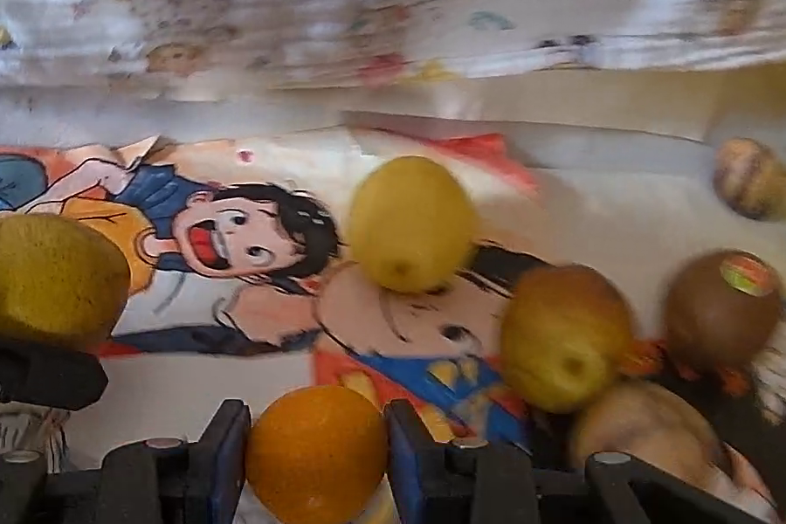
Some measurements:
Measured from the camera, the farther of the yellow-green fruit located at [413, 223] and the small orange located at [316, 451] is the yellow-green fruit.
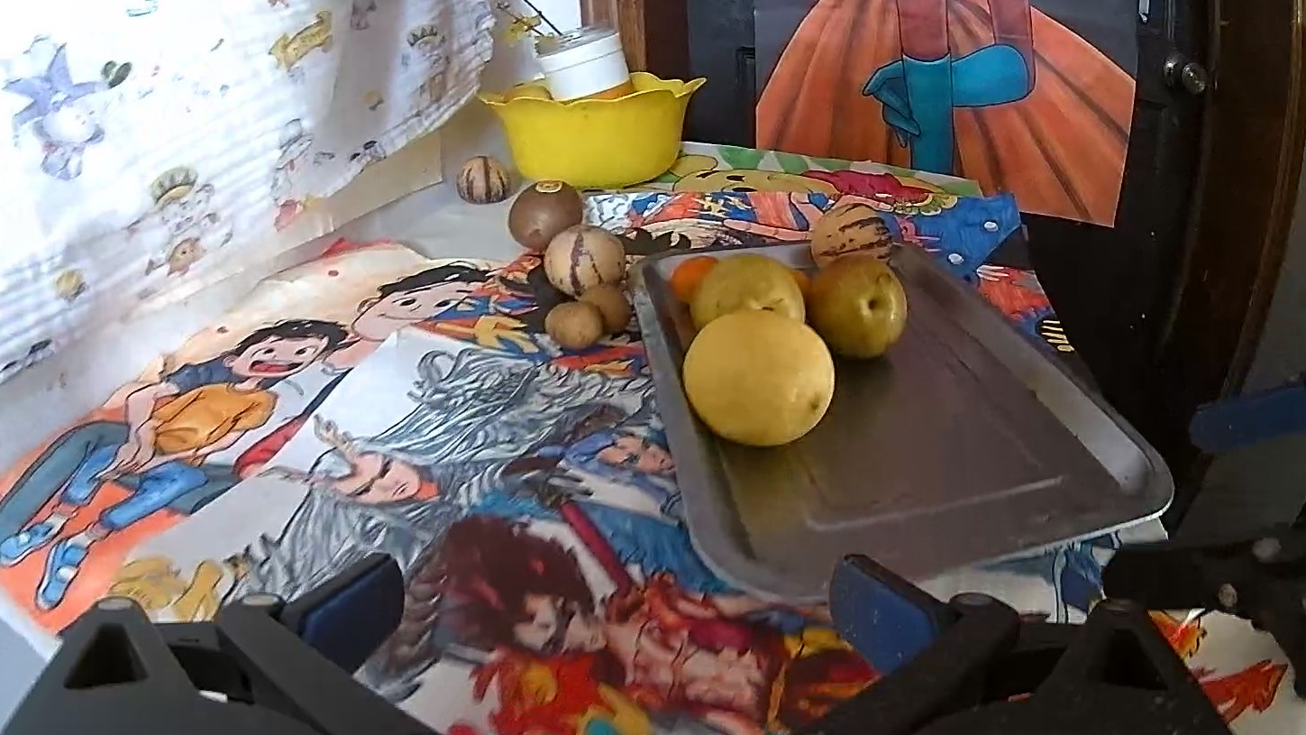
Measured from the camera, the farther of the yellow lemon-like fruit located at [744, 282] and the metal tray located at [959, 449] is the yellow lemon-like fruit.
